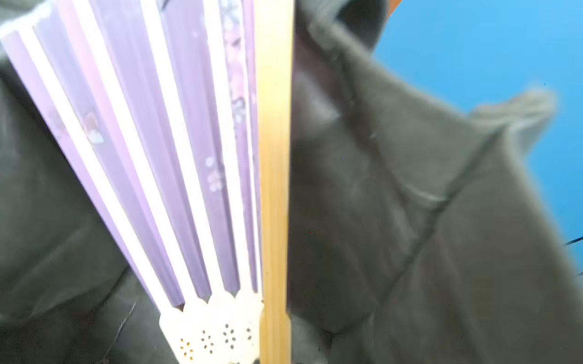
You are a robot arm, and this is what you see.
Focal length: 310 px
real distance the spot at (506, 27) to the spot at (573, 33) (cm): 5.5
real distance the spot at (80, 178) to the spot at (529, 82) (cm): 40.9
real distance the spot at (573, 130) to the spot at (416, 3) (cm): 20.6
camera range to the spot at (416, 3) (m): 0.375
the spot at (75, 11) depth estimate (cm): 8.4
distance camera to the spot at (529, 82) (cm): 34.2
